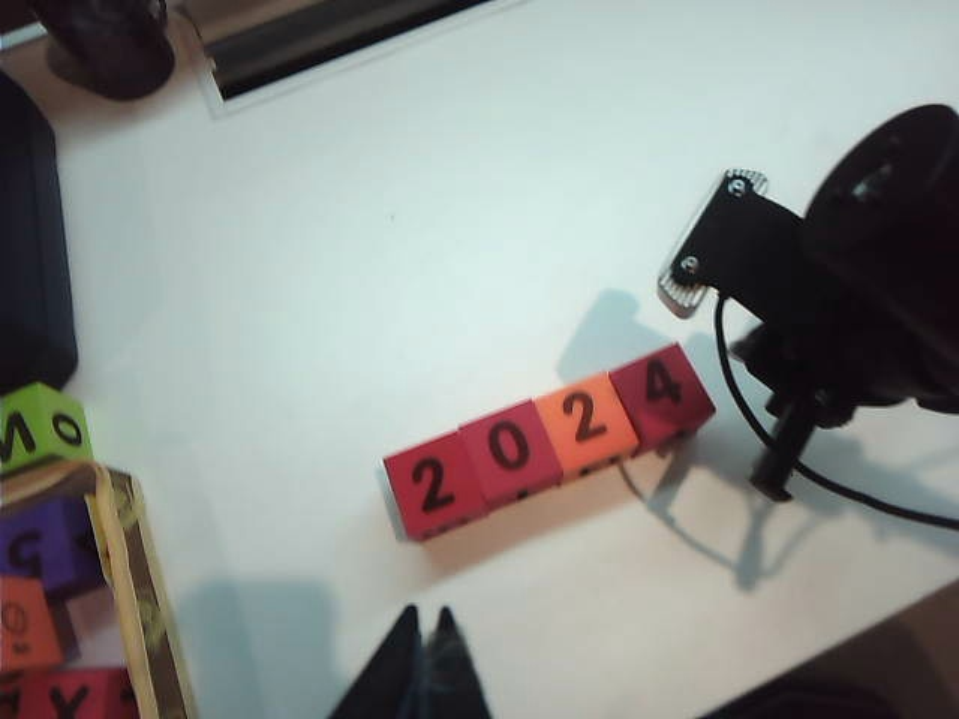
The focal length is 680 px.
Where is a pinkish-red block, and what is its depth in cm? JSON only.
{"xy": [664, 397], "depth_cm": 42.9}
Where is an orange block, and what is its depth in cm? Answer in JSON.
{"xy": [591, 433], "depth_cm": 42.2}
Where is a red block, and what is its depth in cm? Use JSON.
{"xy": [507, 442], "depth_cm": 42.2}
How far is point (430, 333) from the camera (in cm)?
50.5
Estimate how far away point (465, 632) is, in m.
0.433
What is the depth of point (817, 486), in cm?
45.5
